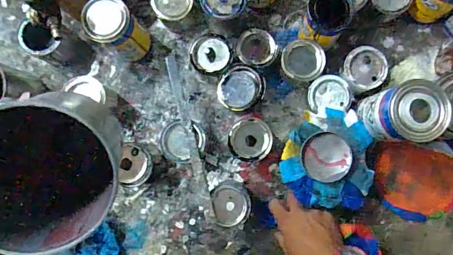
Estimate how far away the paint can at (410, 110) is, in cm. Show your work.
Opposite edges: (357, 110), (452, 110)
Physical size ≈ 14.3 cm
Size in the image = 452 - 357 = 95 px
Focal length ≈ 370 px
Depth = focal length * physical size / size in the image = 370 * 14.3 / 95 = 55.7 cm
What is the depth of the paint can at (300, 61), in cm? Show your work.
Opposite edges: (280, 61), (326, 61)
Physical size ≈ 8.2 cm
Size in the image = 326 - 280 = 46 px
Depth = focal length * physical size / size in the image = 370 * 8.2 / 46 = 66.0 cm
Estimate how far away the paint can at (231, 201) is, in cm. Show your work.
Opposite edges: (231, 180), (231, 227)
Physical size ≈ 8.0 cm
Size in the image = 227 - 180 = 47 px
Depth = focal length * physical size / size in the image = 370 * 8.0 / 47 = 63.0 cm
